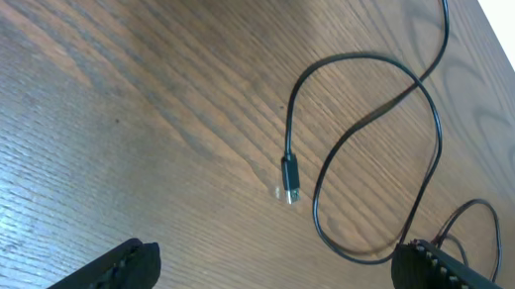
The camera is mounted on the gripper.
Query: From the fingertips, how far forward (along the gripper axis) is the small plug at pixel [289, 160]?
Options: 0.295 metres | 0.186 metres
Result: 0.186 metres
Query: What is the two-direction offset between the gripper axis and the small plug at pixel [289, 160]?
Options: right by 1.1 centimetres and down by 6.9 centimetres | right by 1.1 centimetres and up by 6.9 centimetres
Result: right by 1.1 centimetres and down by 6.9 centimetres
